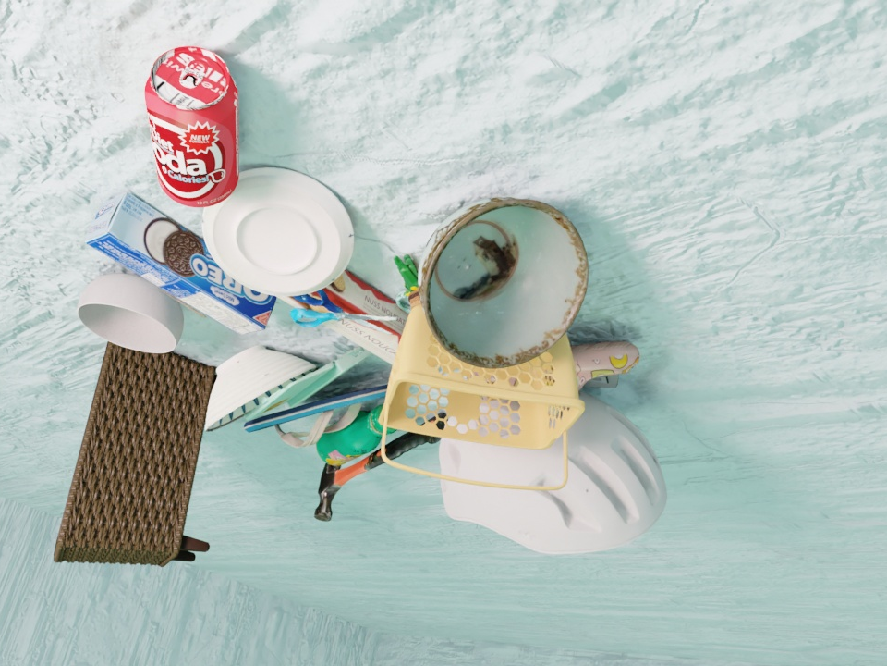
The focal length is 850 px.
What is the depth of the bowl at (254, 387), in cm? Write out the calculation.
Opposite edges: (204, 430), (308, 361)
Actual size ≈ 17.3 cm
Apparent size = √((308 - 204)² + (430 - 361)²) = 125 px
Depth = focal length · actual size / apparent size = 850 · 17.3 / 125 = 117.6 cm
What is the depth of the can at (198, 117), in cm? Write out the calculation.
Opposite edges: (189, 46), (193, 207)
Actual size ≈ 13.9 cm
Apparent size = √((193 - 189)² + (207 - 46)²) = 161 px
Depth = focal length · actual size / apparent size = 850 · 13.9 / 161 = 73.4 cm
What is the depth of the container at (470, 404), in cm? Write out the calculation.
Opposite edges: (391, 366), (582, 414)
Actual size ≈ 19.6 cm
Apparent size = √((582 - 391)² + (414 - 366)²) = 197 px
Depth = focal length · actual size / apparent size = 850 · 19.6 / 197 = 84.6 cm
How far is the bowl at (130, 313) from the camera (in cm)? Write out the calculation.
Opposite edges: (84, 289), (180, 337)
Actual size ≈ 13.8 cm
Apparent size = √((180 - 84)² + (337 - 289)²) = 107 px
Depth = focal length · actual size / apparent size = 850 · 13.8 / 107 = 109.6 cm
